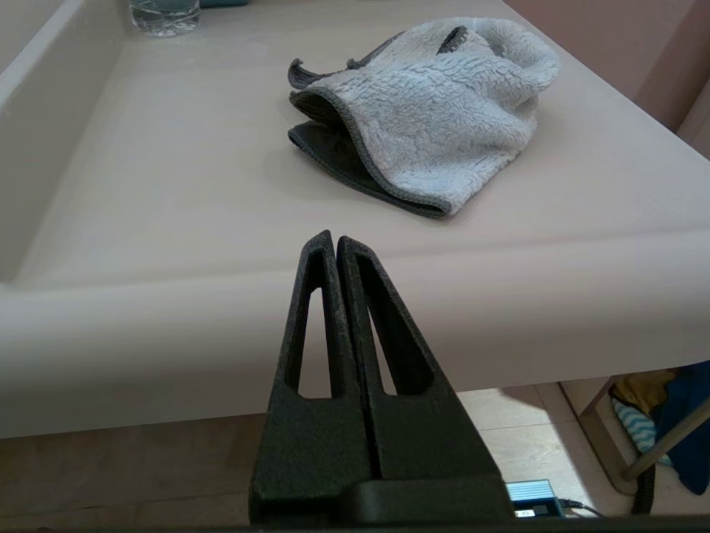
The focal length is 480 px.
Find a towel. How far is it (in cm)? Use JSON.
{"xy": [423, 115], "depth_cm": 24.3}
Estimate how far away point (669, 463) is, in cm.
88.9
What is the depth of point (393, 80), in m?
0.24
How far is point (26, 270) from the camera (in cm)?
22.9
